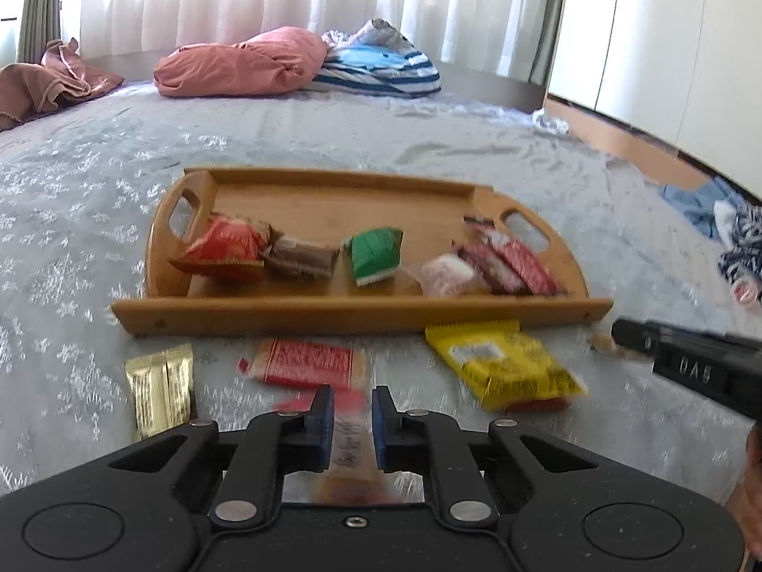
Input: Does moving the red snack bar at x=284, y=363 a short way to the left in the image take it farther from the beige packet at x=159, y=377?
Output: no
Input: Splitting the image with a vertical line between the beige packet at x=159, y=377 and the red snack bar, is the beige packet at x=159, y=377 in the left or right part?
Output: left
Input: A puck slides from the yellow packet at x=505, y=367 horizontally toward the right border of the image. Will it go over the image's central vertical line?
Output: no
